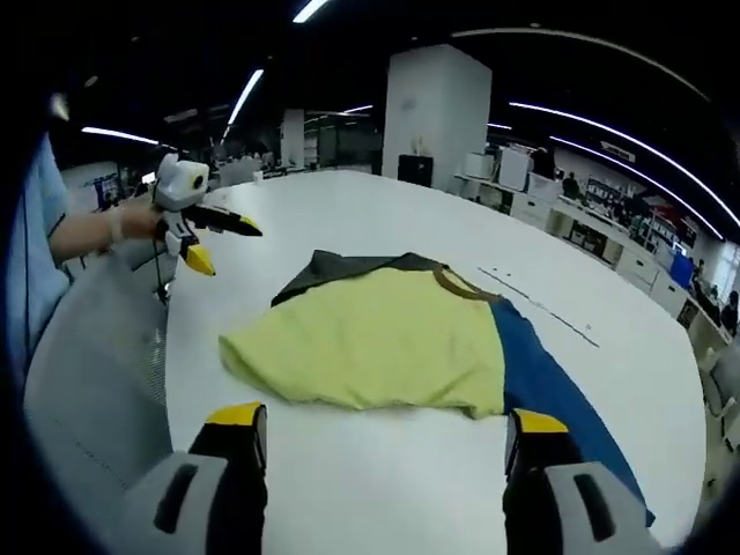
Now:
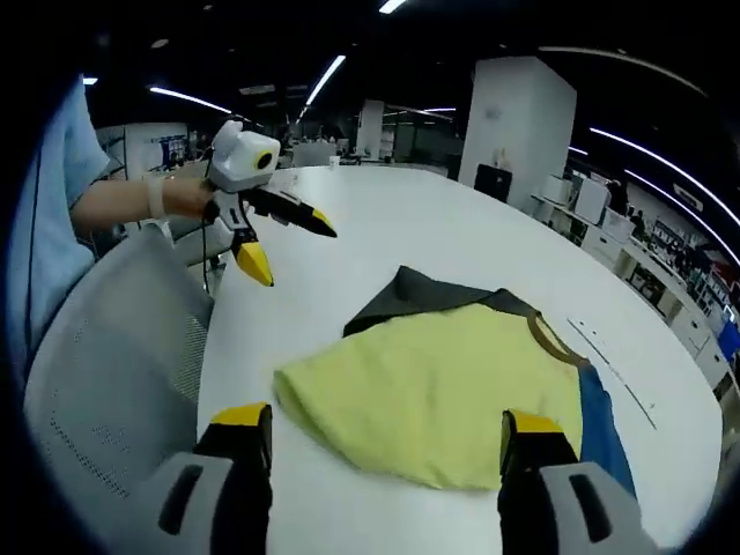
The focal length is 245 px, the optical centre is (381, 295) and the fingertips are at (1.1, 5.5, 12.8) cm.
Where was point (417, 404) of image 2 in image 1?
[338, 349]
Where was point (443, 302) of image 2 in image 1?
[351, 270]
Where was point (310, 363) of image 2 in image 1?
[247, 328]
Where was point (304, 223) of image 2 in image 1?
[235, 229]
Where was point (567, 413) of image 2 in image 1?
[482, 339]
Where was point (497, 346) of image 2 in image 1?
[404, 296]
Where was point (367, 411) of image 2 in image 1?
[296, 359]
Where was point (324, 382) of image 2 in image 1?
[257, 338]
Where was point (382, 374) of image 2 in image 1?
[305, 330]
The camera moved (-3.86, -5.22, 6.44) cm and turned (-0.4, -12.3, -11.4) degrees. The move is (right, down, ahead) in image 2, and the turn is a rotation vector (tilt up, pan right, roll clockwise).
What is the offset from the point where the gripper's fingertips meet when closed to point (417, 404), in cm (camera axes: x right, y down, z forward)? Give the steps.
In image 1: (338, 349)
Lens distortion: too large to triangulate
Estimated depth ≈ 19.6 cm
Right of the camera ≈ 3.1 cm
Down from the camera ≈ 9.5 cm
From the fingertips = (right, down, depth) − fingertips = (3.1, 9.5, 19.6) − (1.1, 5.5, 12.8) = (2.0, 4.0, 6.8) cm
Would closing now pinch that exact spot? no
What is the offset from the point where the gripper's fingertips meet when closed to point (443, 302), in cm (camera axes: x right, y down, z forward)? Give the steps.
In image 1: (351, 270)
Lens distortion: small
Corrected for the turn = (351, 270) rotated by (0.4, 12.3, 11.4) degrees = (409, 268)
Disparity in x = 409 − 443 = -34 px
Pixels from centre = 409 − 381 = 28 px
Depth = (focal length × move right − pixels from centre × move ahead) ÷ disparity = (245 × (-3.86) − 28 × 6.44) ÷ (-34) = (-945.7 − 180.32) ÷ (-34) = -1126.02 ÷ (-34) = 33.1 cm
Right of the camera = (x − centre x) × depth ÷ focal length = (443 − 381) × 33.1 ÷ 245 = 8.4 cm
Down from the camera = (y − centre y) × depth ÷ focal length = (302 − 295) × 33.1 ÷ 245 = 0.9 cm
From the fingertips = (right, down, depth) − fingertips = (8.4, 0.9, 33.1) − (1.1, 5.5, 12.8) = (7.3, -4.6, 20.3) cm
Would closing now pinch that exact spot? no
